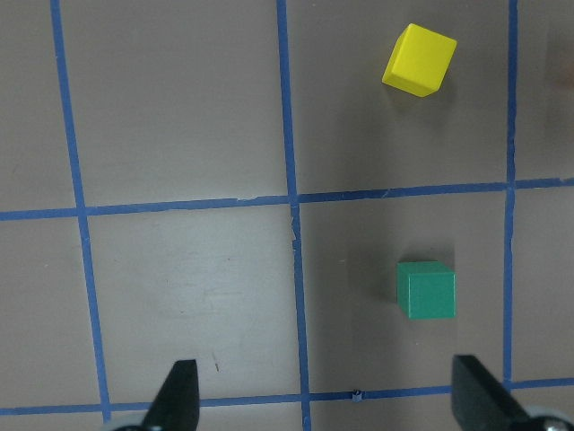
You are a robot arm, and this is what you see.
Does the spot at (17, 175) sit beyond the 1000 mm mark from the camera? Write 1 for yes and 0 for no.
Answer:
0
Would the spot at (490, 168) be more than 900 mm from the camera in this shot? Write 1 for yes and 0 for no.
Answer:
0
How far does the camera sit from the spot at (551, 141), in millimetres?
Answer:
455 mm
